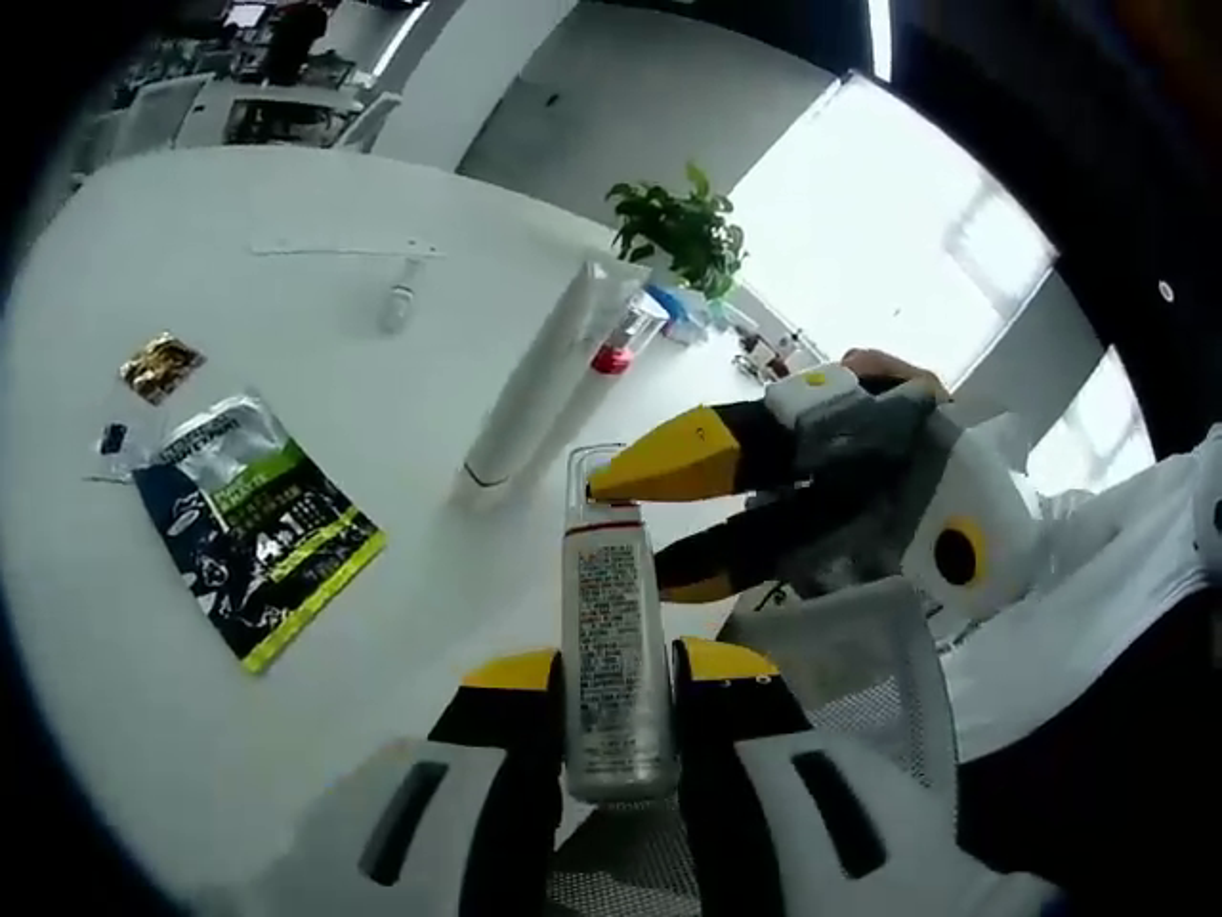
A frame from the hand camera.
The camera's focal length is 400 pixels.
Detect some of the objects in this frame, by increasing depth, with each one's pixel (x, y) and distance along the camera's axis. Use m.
1. white tube: [596, 298]; 0.174 m
2. small clear bottle: [398, 308]; 0.323 m
3. green potted plant: [703, 251]; 0.869 m

